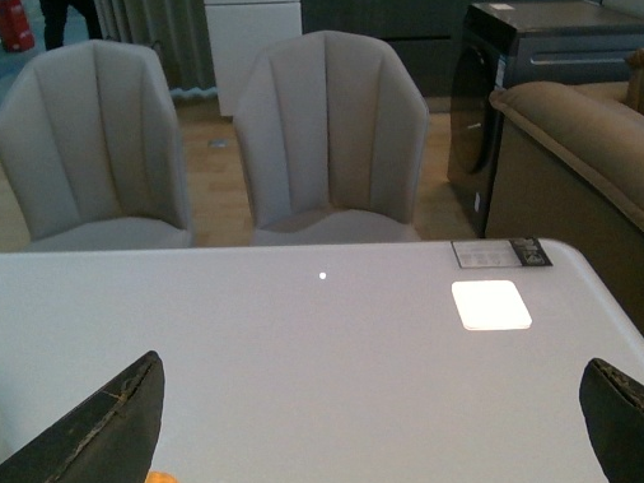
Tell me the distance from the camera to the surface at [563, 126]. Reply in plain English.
That's 135.7 cm.
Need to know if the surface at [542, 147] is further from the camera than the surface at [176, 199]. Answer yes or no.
Yes
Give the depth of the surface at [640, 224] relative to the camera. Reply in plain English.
It's 103.4 cm away.
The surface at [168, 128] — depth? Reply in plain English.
Roughly 118.9 cm from the viewpoint.
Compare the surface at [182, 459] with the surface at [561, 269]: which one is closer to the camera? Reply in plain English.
The surface at [182, 459] is in front.
